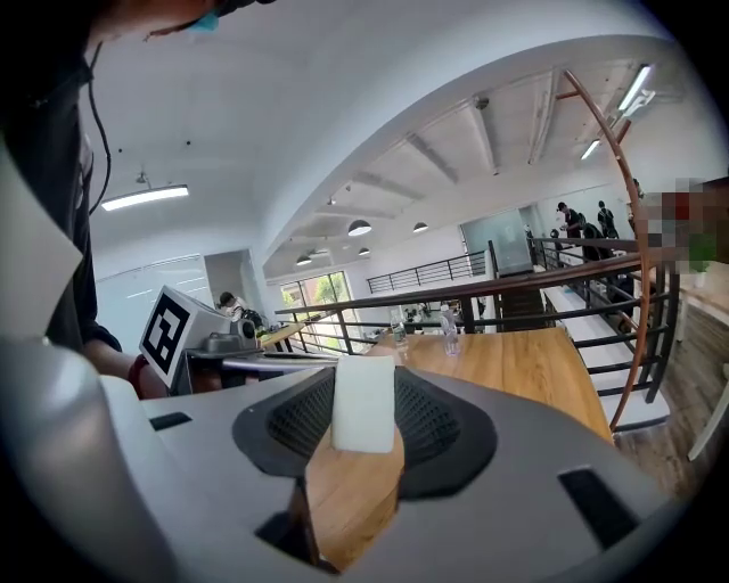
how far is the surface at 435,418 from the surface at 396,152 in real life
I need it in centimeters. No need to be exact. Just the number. 418
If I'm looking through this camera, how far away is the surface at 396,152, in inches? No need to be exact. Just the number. 120
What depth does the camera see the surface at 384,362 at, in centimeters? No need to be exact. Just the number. 10
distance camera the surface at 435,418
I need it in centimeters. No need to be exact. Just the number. 7
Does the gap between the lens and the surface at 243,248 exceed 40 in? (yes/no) yes
